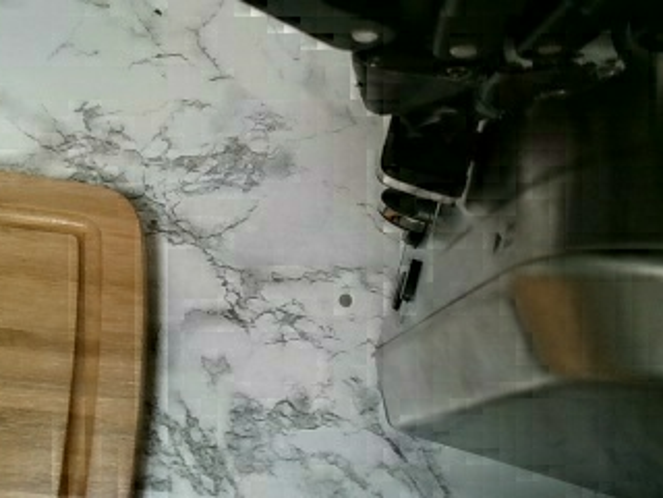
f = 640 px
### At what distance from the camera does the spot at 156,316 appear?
Roughly 27.5 centimetres.

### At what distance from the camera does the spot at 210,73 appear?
Roughly 31.4 centimetres.

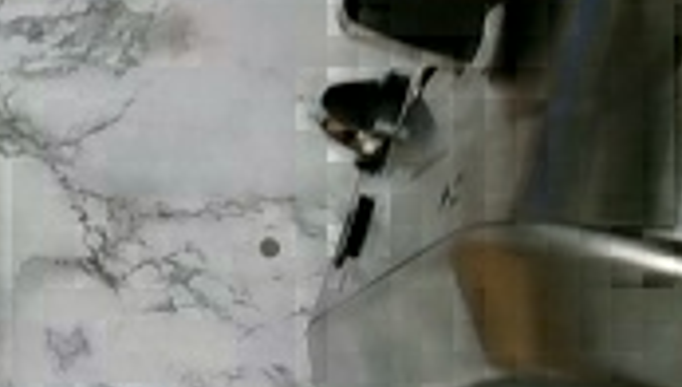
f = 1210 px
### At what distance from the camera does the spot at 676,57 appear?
Roughly 19.3 centimetres.

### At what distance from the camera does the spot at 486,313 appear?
Roughly 20.7 centimetres.

